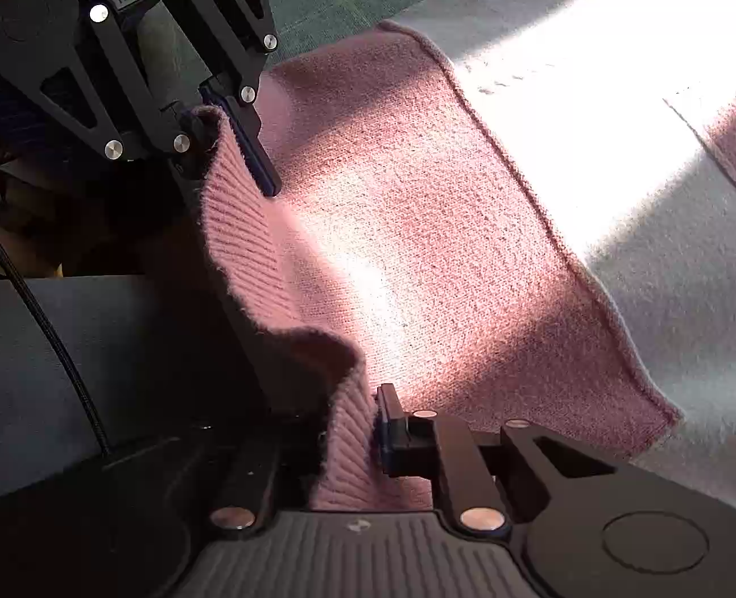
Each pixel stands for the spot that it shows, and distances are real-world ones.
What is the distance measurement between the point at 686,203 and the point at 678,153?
0.029 m

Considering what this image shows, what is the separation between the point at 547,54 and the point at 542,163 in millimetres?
79

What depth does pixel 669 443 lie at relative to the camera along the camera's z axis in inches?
5.83

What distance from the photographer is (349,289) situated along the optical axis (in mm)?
198

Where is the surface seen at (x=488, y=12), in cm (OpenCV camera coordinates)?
(8.0, -18.8, 22.3)

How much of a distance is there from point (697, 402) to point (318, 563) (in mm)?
187

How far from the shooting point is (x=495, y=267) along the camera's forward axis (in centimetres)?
18.9

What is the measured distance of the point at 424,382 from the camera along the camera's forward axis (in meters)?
0.190

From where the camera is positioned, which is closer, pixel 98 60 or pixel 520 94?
pixel 98 60

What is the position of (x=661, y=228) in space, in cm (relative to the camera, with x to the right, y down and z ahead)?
(14.1, -3.4, 16.7)

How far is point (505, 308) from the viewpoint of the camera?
0.605ft

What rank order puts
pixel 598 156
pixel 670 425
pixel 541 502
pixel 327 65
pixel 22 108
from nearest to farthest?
pixel 541 502
pixel 22 108
pixel 670 425
pixel 598 156
pixel 327 65

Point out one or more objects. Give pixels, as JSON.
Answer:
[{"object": "black cable", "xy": [48, 328]}, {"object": "blue-grey side panel", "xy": [4, 372]}]

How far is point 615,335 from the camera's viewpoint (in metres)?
0.166

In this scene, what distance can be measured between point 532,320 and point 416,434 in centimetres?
10.2

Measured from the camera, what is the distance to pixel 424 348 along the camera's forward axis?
0.634 feet

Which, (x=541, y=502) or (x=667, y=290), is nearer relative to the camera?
(x=541, y=502)

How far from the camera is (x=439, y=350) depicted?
0.625 feet
